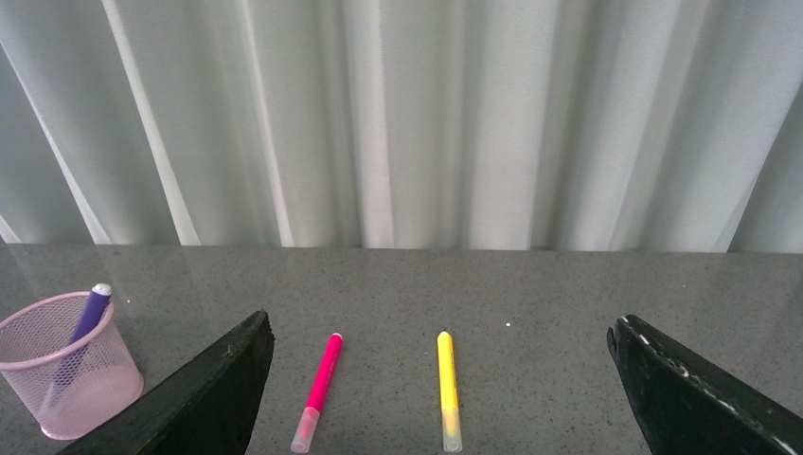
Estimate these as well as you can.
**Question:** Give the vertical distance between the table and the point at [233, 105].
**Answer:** about 219 mm

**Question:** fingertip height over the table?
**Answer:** about 266 mm

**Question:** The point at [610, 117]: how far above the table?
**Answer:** about 202 mm

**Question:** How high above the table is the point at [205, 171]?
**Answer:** about 128 mm

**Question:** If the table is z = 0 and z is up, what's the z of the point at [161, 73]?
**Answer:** about 269 mm

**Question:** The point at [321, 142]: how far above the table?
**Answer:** about 168 mm

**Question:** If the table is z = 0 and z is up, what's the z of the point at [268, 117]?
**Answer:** about 215 mm

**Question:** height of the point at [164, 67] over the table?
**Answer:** about 276 mm

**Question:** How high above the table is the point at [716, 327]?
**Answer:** about 0 mm

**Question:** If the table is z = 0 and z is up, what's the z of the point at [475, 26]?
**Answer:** about 313 mm

